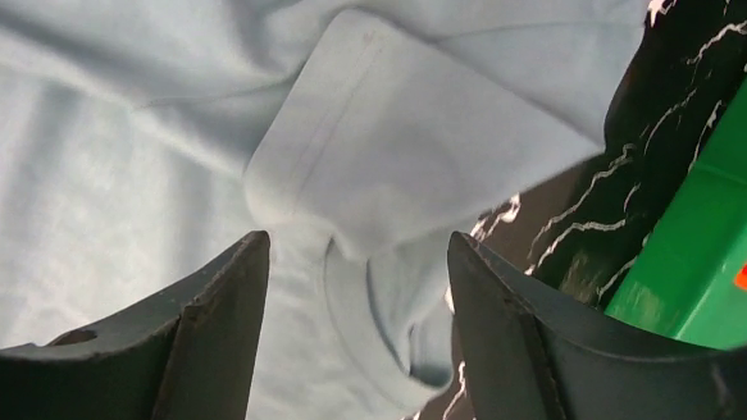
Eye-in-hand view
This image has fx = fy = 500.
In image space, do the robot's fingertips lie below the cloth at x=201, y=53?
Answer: yes
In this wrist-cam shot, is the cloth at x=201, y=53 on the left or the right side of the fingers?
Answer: left
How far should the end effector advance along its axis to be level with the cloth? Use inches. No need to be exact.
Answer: 4 in
